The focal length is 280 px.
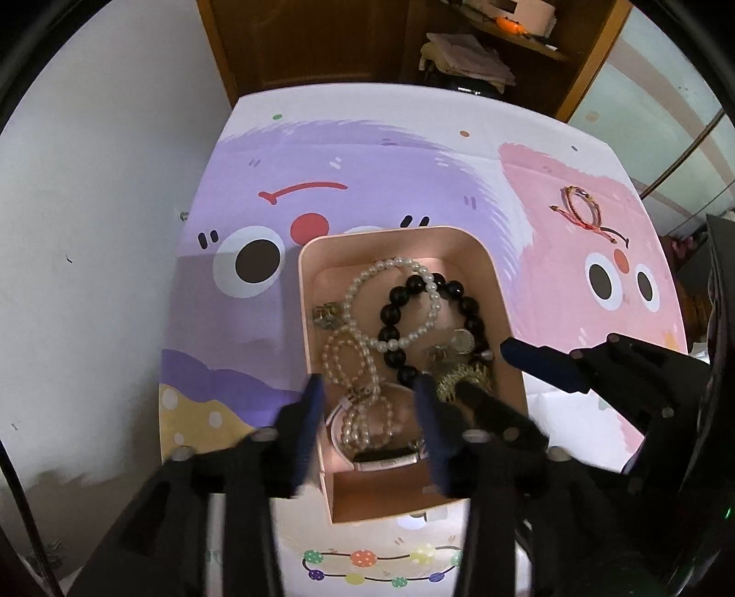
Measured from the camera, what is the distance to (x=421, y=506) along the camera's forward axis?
0.13 metres

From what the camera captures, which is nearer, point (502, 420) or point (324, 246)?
point (502, 420)

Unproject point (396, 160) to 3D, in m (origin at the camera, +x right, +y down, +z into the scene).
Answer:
(0.031, -0.154, 0.257)

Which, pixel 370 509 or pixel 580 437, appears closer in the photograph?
pixel 370 509

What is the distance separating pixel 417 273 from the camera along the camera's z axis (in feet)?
0.67

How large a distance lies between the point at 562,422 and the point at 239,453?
246mm

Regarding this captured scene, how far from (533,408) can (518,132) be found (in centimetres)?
34.7

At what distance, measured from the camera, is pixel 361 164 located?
253 mm

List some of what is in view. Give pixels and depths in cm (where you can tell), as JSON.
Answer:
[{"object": "black bead bracelet", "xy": [436, 321]}, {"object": "pearl strand", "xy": [354, 368]}, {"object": "desk", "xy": [574, 276], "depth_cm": 22.8}, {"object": "red cord bracelet", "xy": [584, 211]}, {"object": "pearl bracelet", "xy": [390, 302]}, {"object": "pink tray", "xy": [487, 257], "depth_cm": 17.8}]

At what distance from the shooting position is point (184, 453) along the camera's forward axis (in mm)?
68

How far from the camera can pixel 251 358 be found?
0.20 m

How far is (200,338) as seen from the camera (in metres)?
0.20

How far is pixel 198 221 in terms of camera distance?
0.23 meters

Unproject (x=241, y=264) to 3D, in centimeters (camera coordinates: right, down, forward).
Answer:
(-10.4, -4.0, 22.0)

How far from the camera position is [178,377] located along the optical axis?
19.1 cm

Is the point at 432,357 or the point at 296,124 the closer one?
the point at 432,357

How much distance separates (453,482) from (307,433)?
0.163ft
